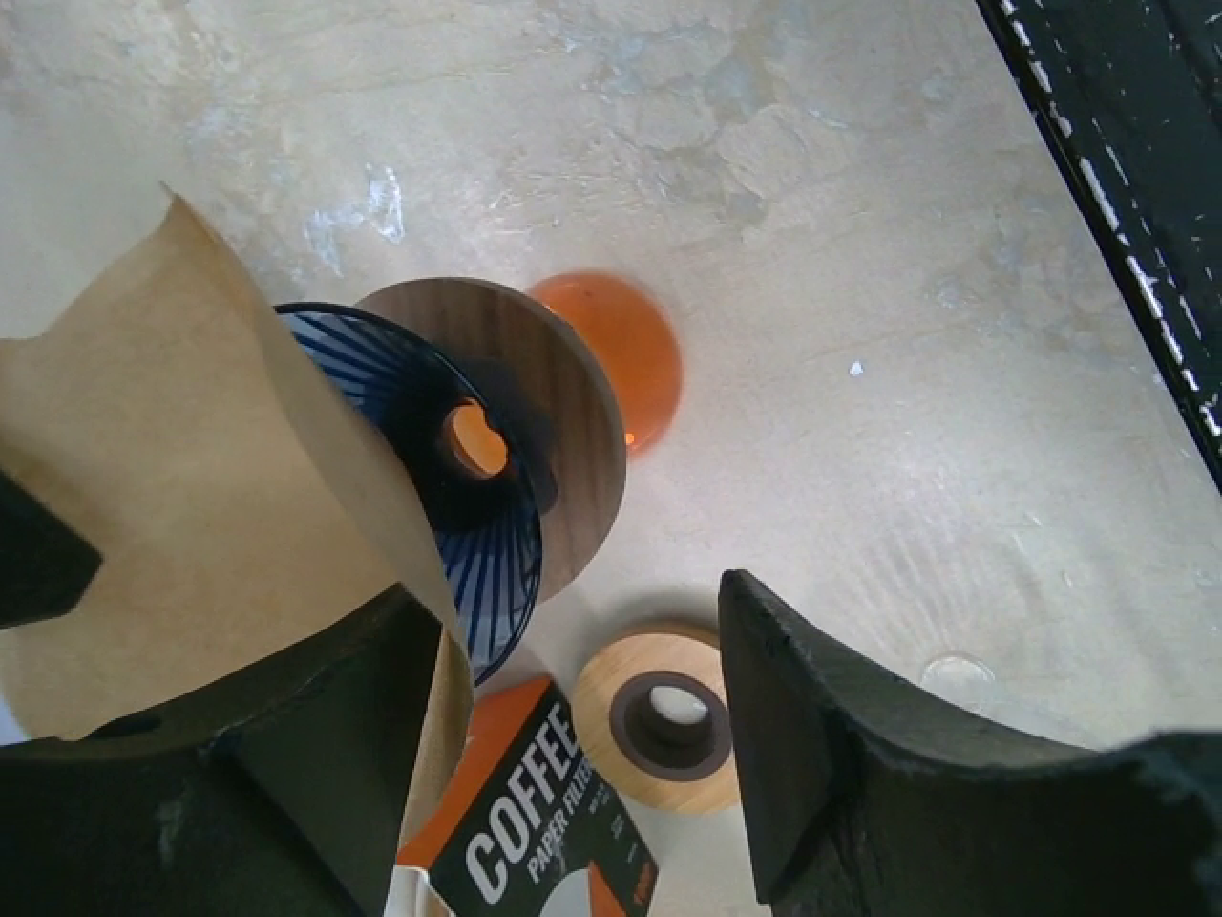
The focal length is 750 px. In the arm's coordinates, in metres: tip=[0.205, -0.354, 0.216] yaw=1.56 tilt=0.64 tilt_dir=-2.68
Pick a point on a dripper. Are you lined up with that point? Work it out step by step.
Dripper: at (468, 497)
Spot straight below the gripper: (740, 410)
Error right in the picture ≈ -0.063 m
Error up in the picture ≈ -0.008 m
Picture right, in the arm's axes = (cos(yaw), sin(yaw)) = (cos(1.56), sin(1.56)) = (0.011, 1.000)
Picture up, in the arm's axes = (-sin(yaw), cos(yaw)) = (-1.000, 0.011)
Move = error right * picture right + error up * picture up = -0.063 * (0.011, 1.000) + (-0.008) * (-1.000, 0.011) = (0.007, -0.063) m
New position = tip + move = (0.205, -0.354) + (0.007, -0.063) = (0.212, -0.417) m
Distance to move = sqrt(0.007^2 + (-0.063)^2) = 0.063 m
Lined up (within 0.02 m)? 0.063 >= 0.02, so no
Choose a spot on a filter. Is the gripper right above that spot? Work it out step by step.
Filter: at (174, 480)
Spot straight below the gripper: (740, 410)
Error right in the picture ≈ -0.059 m
Error up in the picture ≈ 0.027 m (measured in the arm's xy plane; from this camera angle, the point appears below the landing spot)
Picture right, in the arm's axes = (cos(yaw), sin(yaw)) = (cos(1.56), sin(1.56)) = (0.011, 1.000)
Picture up, in the arm's axes = (-sin(yaw), cos(yaw)) = (-1.000, 0.011)
Move = error right * picture right + error up * picture up = -0.059 * (0.011, 1.000) + 0.027 * (-1.000, 0.011) = (-0.028, -0.059) m
New position = tip + move = (0.205, -0.354) + (-0.028, -0.059) = (0.177, -0.413) m
Distance to move = sqrt((-0.028)^2 + (-0.059)^2) = 0.065 m
Lined up (within 0.02 m)? 0.065 >= 0.02, so no
